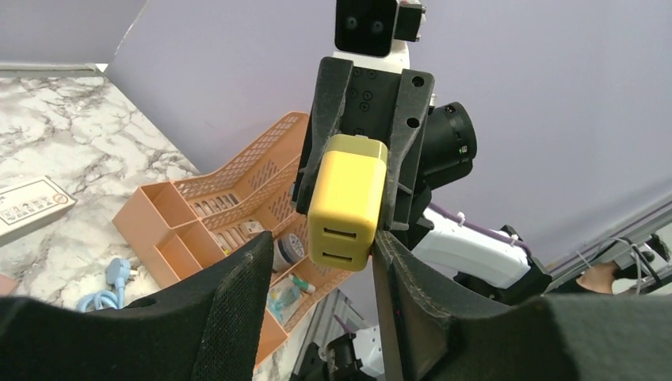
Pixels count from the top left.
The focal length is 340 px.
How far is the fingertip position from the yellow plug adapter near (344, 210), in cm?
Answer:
Around 2.5 centimeters
